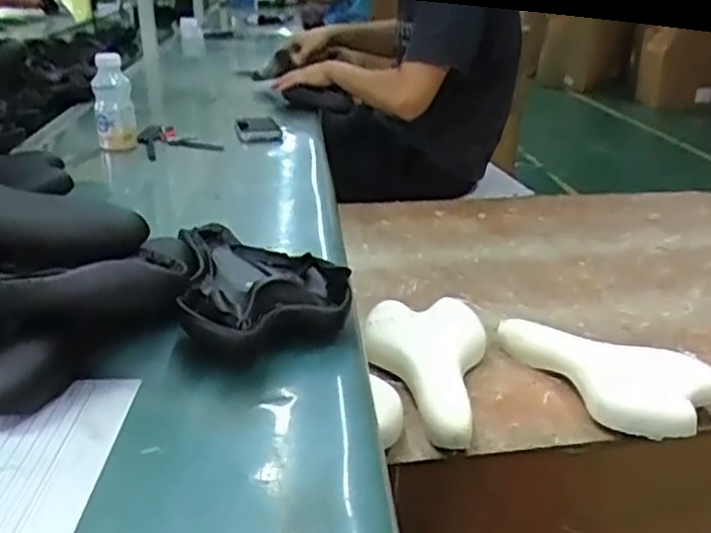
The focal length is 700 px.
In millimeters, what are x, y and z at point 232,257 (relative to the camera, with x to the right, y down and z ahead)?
(-125, -10, 711)

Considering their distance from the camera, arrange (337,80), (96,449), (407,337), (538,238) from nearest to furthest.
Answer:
(96,449) → (407,337) → (538,238) → (337,80)

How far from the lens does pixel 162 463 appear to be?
47.7cm

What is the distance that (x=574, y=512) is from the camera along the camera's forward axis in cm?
86.5

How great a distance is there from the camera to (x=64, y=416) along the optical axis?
52.3 centimetres

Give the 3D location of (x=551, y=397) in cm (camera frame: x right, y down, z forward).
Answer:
(23.3, 15.6, 83.2)

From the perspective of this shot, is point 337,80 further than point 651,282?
Yes

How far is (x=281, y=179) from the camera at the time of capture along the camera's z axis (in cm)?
125.4

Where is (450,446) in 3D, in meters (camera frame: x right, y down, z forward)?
(0.100, 0.189, 0.734)

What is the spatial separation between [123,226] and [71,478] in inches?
8.04

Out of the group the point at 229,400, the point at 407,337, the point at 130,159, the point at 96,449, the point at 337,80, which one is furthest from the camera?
the point at 337,80

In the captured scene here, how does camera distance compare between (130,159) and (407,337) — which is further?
(130,159)

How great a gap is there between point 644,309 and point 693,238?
15.00 inches

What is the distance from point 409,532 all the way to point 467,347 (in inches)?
9.63

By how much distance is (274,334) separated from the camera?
58.9 centimetres

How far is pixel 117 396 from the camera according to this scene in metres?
0.55

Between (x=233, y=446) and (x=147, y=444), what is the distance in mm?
63

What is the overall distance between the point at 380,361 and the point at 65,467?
46.1 cm

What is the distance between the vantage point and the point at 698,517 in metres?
0.89

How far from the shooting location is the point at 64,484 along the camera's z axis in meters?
0.46

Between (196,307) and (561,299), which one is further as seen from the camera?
(561,299)

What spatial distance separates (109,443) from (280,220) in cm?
81.0

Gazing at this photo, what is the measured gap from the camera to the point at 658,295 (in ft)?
3.62
